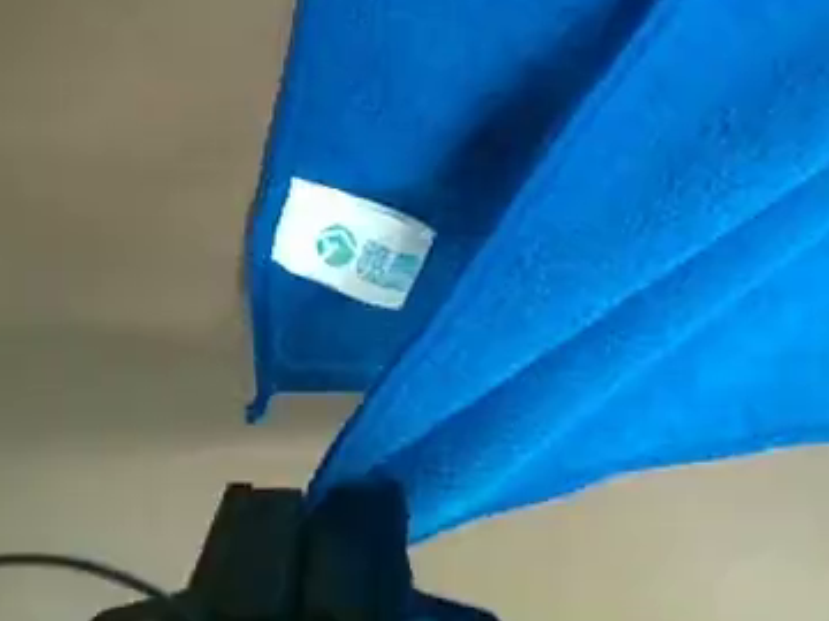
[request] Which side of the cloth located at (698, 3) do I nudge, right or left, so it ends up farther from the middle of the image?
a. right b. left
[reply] b.
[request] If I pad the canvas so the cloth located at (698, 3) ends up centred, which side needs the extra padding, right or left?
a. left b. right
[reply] b.
